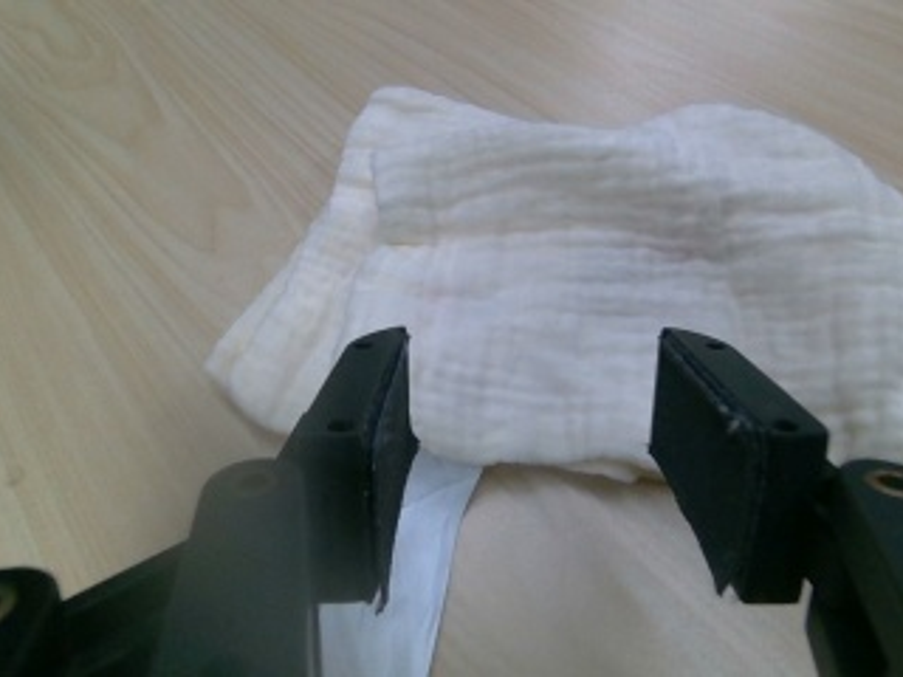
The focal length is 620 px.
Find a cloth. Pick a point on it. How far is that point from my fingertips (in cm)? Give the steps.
Where the fingertips would meet: at (527, 373), depth ≈ 11.2 cm
Cloth: at (630, 283), depth ≈ 18.0 cm
Forward = object depth − fingertip depth = 18.0 − 11.2 = 6.8 cm
Right of the fingertips ≈ 3.6 cm
Down from the fingertips ≈ -2.2 cm
Distance = √(forward² + right² + down²) = √(6.8² + 3.6² + (-2.2)²) = 8.0 cm
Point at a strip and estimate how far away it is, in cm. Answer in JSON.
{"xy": [424, 543], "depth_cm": 16.0}
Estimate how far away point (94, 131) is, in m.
0.269
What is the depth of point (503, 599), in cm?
15.1
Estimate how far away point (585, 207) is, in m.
0.185
